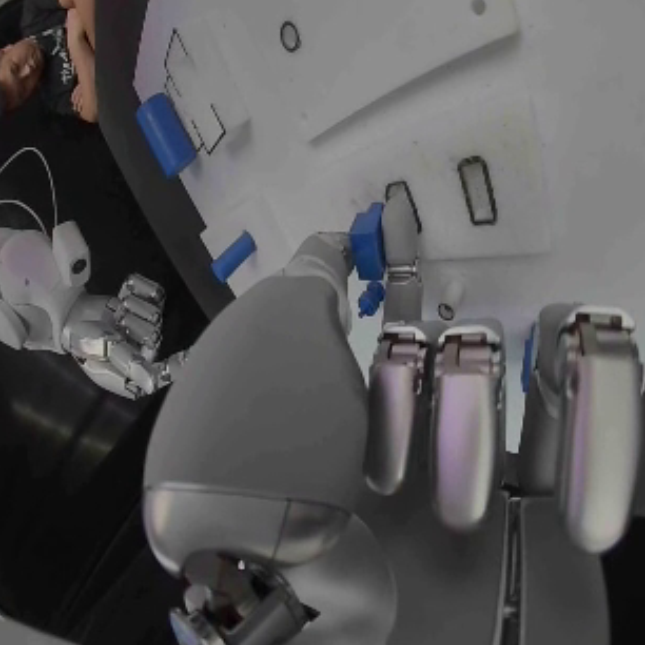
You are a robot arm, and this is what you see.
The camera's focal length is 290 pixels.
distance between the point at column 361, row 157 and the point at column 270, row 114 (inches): 2.9
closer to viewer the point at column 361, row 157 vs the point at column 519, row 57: point at column 519, row 57
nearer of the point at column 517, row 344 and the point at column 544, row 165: point at column 544, row 165
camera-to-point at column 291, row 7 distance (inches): 3.9
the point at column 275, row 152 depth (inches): 7.0
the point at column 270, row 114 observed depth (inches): 6.3
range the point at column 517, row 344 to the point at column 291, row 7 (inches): 7.1
